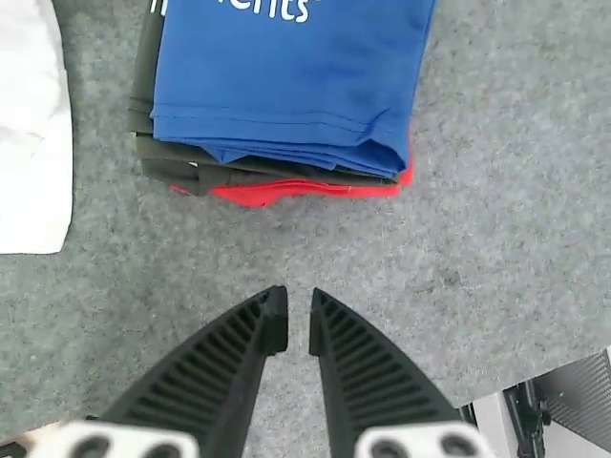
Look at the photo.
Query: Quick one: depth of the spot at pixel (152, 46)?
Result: I'd estimate 230 mm.
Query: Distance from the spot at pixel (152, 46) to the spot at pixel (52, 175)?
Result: About 96 mm.
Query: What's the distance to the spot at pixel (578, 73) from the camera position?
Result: It's roughly 336 mm from the lens.
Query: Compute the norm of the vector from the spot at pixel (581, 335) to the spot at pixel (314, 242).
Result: About 247 mm apart.
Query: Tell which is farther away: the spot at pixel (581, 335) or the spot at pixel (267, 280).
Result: The spot at pixel (581, 335) is further away.
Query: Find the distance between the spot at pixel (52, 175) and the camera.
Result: Looks like 252 mm.
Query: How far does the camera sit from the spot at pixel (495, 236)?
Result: The depth is 333 mm.
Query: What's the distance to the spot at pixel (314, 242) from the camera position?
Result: The depth is 297 mm.
